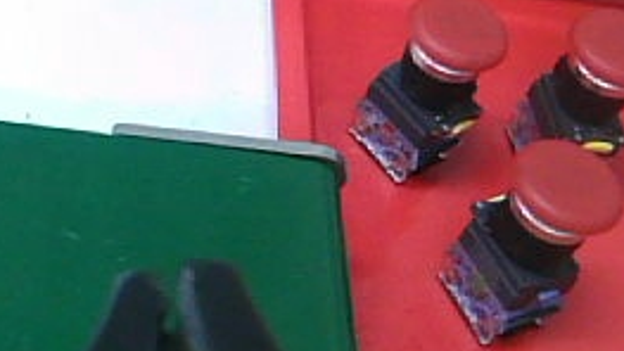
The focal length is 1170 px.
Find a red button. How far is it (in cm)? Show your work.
Pixel: (456, 32)
Opposite edges: (411, 35), (506, 35)
Span in the image = 506 - 411 = 95 px
True span ≈ 3.6 cm
Distance = focal length · true span / span in the image = 1170 · 3.6 / 95 = 44.3 cm
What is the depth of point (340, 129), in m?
0.49
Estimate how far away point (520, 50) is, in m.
0.54
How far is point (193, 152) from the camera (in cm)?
37.8
